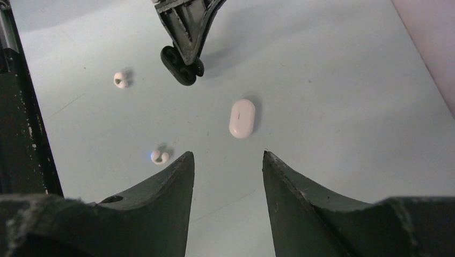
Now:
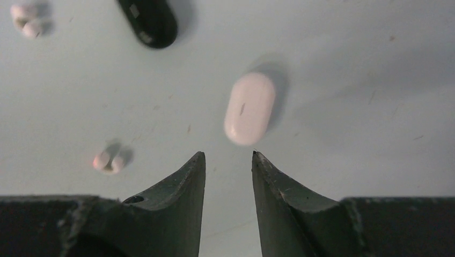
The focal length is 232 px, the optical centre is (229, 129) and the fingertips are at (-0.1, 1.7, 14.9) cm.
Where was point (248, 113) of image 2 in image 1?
[242, 119]
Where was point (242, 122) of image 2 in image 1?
[239, 124]
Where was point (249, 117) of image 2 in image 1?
[243, 121]
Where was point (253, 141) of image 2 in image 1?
[247, 135]
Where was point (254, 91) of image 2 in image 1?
[244, 107]
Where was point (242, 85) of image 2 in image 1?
[237, 104]
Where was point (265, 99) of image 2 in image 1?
[250, 112]
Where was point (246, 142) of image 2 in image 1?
[243, 136]
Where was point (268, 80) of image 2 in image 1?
[251, 102]
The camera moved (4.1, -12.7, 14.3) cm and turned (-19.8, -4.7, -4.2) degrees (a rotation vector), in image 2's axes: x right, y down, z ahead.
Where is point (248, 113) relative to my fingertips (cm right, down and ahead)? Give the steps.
Same point in image 1: (242, 119)
Lens distortion: small
With the camera's turn undone = (242, 119) rotated by (19.8, 4.7, 4.2) degrees = (267, 35)
Parallax in y = 35 - 113 = -78 px
Pixels from centre = 35 - 129 = -94 px
Depth = (focal length * move down - pixels from centre * move ahead) / parallax = (232 * (-12.7) - (-94) * 14.3) / (-78) = (-2946.4 - (-1344.2)) / (-78) = -1602.2 / (-78) = 20.5 cm
Right of the camera = (x - centre x) * depth / focal length = (248 - 229) * 20.5 / 232 = 1.7 cm
Down from the camera = (y - centre y) * depth / focal length = (113 - 129) * 20.5 / 232 = -1.4 cm
Offset = (right, down, depth) - fingertips = (1.7, -1.4, 20.5) - (-0.1, 1.7, 14.9) = (1.8, -3.1, 5.6) cm
If I closed now, would that point be between the fingertips? no
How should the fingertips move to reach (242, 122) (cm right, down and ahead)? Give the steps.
Same point in image 1: (239, 124)
Lens distortion: small
With the camera's turn undone = (239, 124) rotated by (19.8, 4.7, 4.2) degrees = (263, 41)
Parallax in y = 41 - 122 = -81 px
Pixels from centre = 41 - 129 = -88 px
Depth = (focal length * move down - pixels from centre * move ahead) / parallax = (232 * (-12.7) - (-88) * 14.3) / (-81) = (-2946.4 - (-1258.4)) / (-81) = -1688 / (-81) = 20.8 cm
Right of the camera = (x - centre x) * depth / focal length = (242 - 229) * 20.8 / 232 = 1.2 cm
Down from the camera = (y - centre y) * depth / focal length = (122 - 129) * 20.8 / 232 = -0.6 cm
Offset = (right, down, depth) - fingertips = (1.2, -0.6, 20.8) - (-0.1, 1.7, 14.9) = (1.3, -2.3, 5.9) cm
If I closed now, would that point be between the fingertips? no
